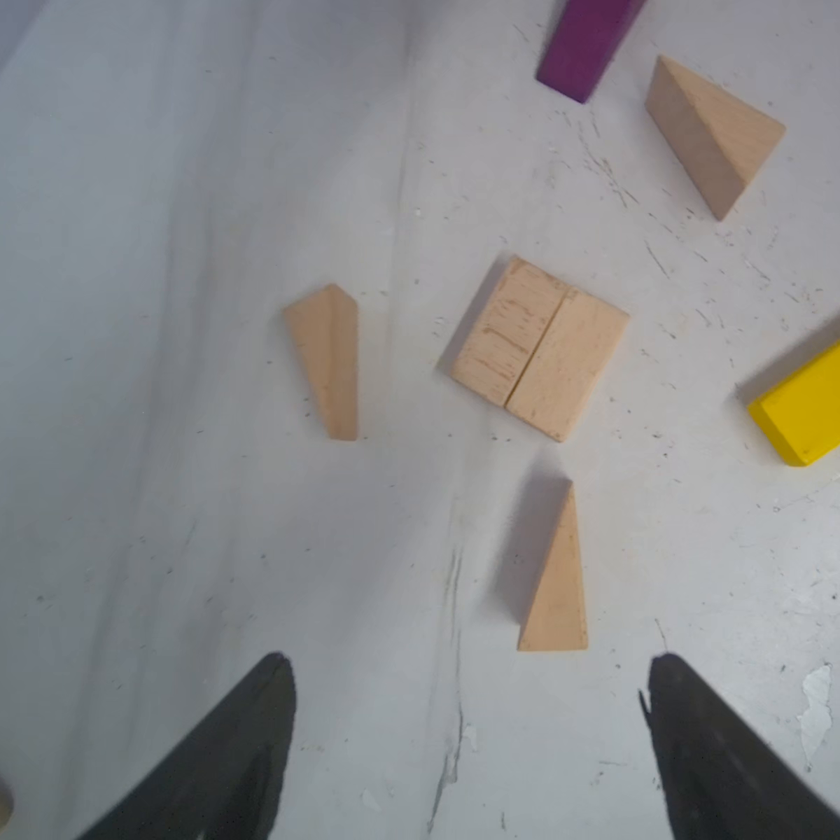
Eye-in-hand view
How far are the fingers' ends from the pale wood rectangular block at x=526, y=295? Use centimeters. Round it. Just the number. 15
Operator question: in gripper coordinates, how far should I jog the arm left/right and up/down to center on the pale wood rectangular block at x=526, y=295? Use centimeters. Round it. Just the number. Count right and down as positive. 2, -4
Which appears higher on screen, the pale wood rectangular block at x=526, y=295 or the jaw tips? the pale wood rectangular block at x=526, y=295
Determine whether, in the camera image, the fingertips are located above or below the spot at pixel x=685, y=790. above
